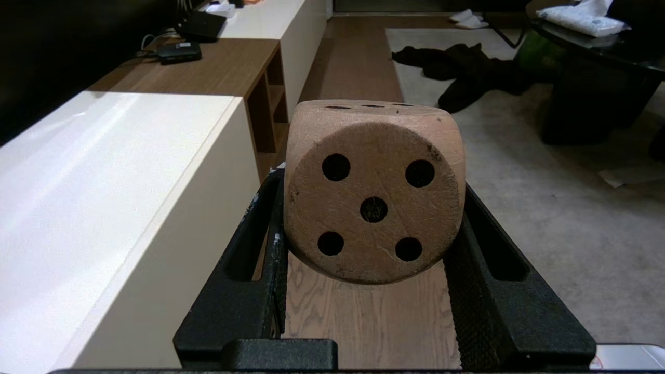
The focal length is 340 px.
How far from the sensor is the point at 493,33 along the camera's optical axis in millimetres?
2173

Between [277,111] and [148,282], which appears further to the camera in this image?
[277,111]

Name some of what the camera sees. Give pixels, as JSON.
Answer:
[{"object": "tan die", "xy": [373, 190]}]

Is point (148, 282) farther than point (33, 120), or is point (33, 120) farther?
point (33, 120)

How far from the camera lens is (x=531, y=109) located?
4.677 feet

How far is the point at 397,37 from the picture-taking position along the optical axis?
2.164 m

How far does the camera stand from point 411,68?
1782 millimetres

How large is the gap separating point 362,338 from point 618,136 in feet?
4.153

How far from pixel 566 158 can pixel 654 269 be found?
0.458m

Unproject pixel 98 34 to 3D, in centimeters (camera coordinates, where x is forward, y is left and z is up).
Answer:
(85.1, 56.4, 39.9)

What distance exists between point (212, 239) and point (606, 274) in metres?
0.936

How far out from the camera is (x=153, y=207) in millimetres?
476

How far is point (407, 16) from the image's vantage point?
248.1 cm

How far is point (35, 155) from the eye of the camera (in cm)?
57.1

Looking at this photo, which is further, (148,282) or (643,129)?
(643,129)

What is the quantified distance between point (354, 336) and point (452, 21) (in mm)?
2385

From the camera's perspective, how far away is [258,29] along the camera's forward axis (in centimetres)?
99.5

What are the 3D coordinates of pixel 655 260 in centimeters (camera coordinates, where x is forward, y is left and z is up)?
(85.9, -84.6, -16.9)
